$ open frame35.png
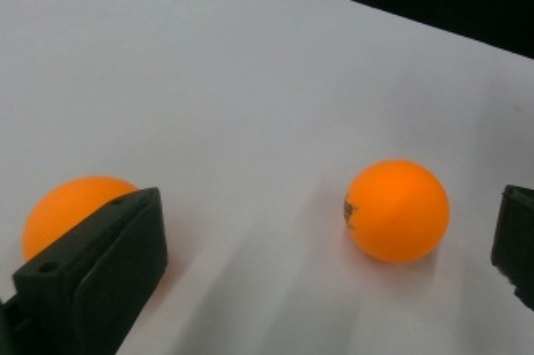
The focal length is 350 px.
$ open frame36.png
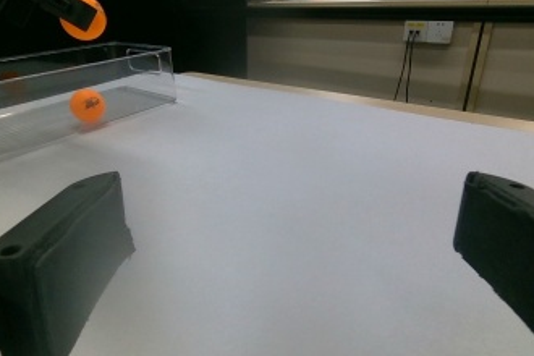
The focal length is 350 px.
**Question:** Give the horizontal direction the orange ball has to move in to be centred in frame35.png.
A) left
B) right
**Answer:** A) left

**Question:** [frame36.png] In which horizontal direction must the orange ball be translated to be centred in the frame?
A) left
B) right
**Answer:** B) right

